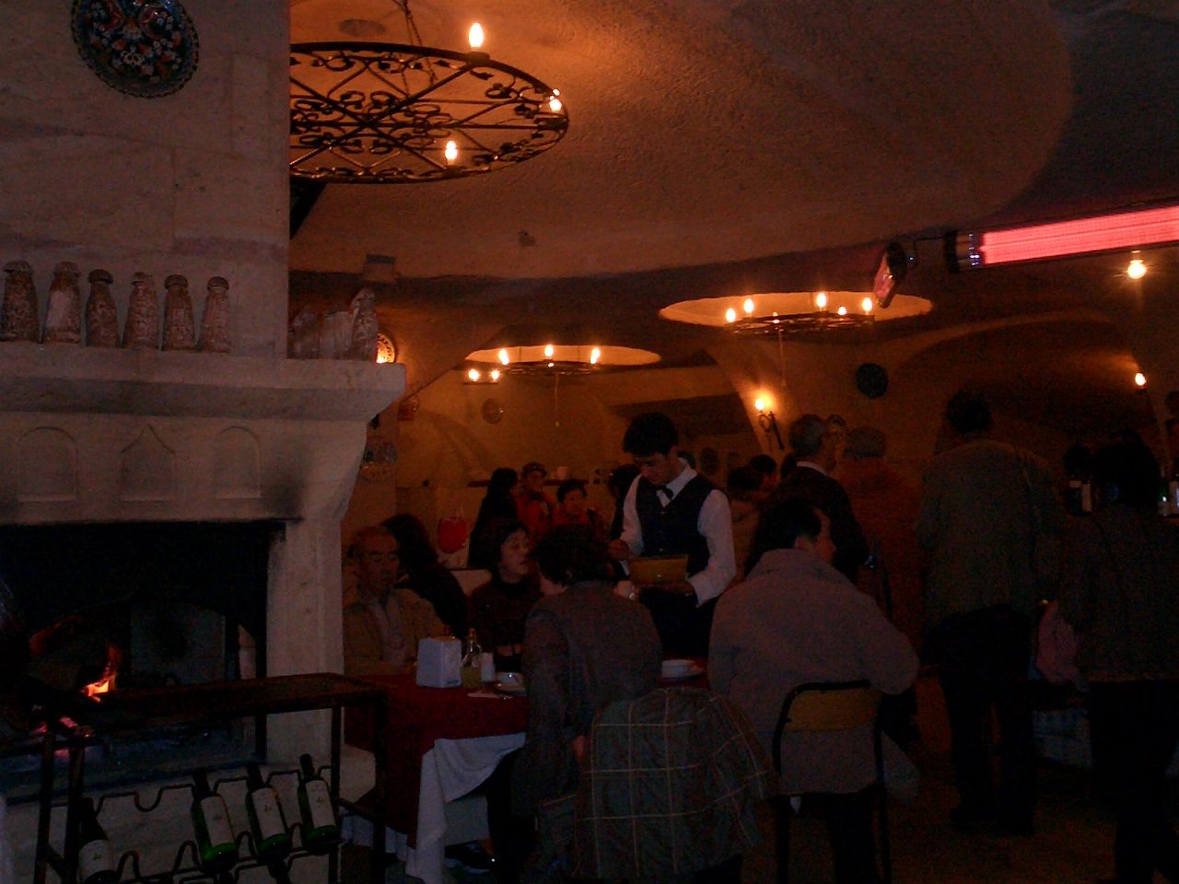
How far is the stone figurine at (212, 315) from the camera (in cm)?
318.5
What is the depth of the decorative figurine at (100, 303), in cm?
303.0
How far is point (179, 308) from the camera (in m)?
3.069
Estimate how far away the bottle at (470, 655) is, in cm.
392.0
